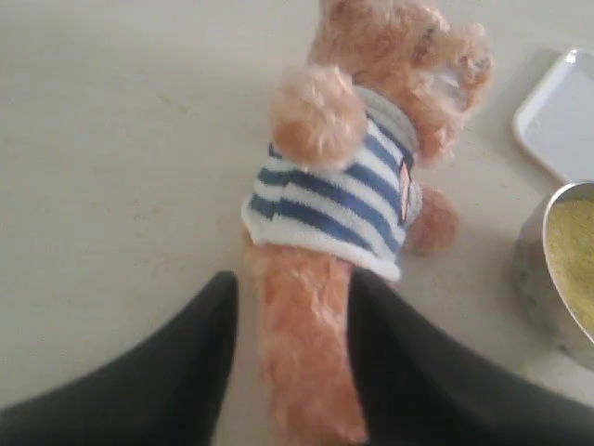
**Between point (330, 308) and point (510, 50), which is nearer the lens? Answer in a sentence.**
Looking at point (510, 50) and point (330, 308), the camera sits closer to point (330, 308).

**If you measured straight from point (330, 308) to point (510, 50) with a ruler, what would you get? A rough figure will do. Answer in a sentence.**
Point (510, 50) lies at a distance from point (330, 308) of about 0.43 m.

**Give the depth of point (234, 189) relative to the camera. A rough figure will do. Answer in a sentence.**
In camera coordinates, point (234, 189) has a depth of 0.34 m.

